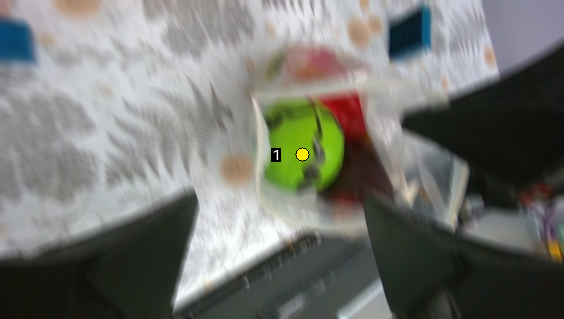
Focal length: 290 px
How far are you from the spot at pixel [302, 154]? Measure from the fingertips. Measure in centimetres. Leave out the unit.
7.2
